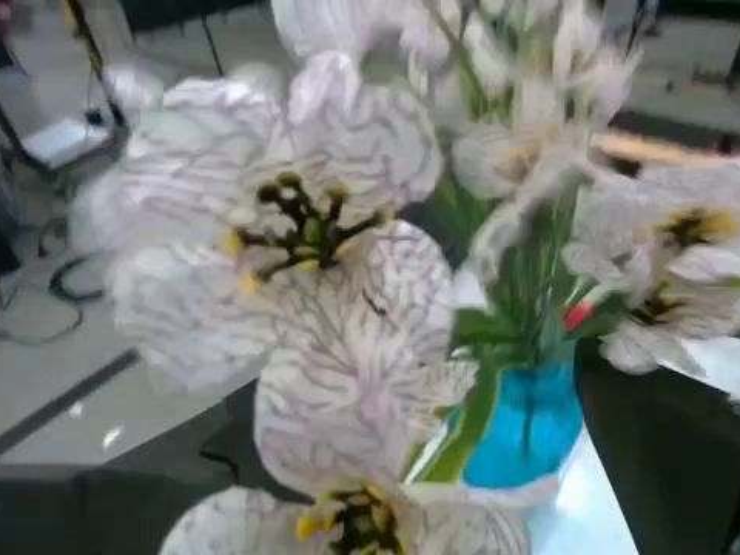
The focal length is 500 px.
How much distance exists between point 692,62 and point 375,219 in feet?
13.207

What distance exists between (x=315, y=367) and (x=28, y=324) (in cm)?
230.7

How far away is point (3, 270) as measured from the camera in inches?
90.23

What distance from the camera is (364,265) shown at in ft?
0.246

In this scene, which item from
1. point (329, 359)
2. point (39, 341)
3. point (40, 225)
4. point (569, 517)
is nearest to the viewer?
point (329, 359)

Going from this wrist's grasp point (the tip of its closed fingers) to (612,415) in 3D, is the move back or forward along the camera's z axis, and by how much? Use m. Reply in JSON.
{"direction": "back", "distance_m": 0.022}

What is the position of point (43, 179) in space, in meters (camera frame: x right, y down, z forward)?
(-1.746, -0.526, 2.836)

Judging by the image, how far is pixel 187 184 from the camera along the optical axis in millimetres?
74

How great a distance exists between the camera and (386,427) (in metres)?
0.072

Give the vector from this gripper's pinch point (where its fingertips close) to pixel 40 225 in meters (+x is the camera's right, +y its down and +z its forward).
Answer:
(-1.612, -0.270, 2.453)

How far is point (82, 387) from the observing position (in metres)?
1.701

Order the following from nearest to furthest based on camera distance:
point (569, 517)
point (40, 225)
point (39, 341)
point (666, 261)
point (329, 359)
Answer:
point (329, 359) < point (666, 261) < point (569, 517) < point (39, 341) < point (40, 225)

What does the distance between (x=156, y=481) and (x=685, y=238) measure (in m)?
0.095

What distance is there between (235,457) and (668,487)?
6.3 centimetres

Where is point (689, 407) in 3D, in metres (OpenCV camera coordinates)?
(0.046, 0.019, 0.068)

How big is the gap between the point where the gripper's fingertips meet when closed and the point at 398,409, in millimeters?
39

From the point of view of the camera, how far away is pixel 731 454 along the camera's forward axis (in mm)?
58

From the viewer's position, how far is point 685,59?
3171 millimetres

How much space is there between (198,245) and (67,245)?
270.9 centimetres

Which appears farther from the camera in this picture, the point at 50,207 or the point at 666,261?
the point at 50,207

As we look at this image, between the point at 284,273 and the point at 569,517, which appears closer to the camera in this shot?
the point at 284,273

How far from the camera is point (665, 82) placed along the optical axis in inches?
119.53

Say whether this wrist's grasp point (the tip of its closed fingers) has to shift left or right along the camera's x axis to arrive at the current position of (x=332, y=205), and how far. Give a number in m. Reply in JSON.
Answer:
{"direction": "left", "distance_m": 0.025}

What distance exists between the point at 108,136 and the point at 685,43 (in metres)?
3.702

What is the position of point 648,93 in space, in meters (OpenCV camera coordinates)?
(1.731, -1.148, 2.960)

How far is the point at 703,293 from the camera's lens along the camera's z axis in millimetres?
91

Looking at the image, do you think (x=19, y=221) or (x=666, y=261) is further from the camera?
(x=19, y=221)
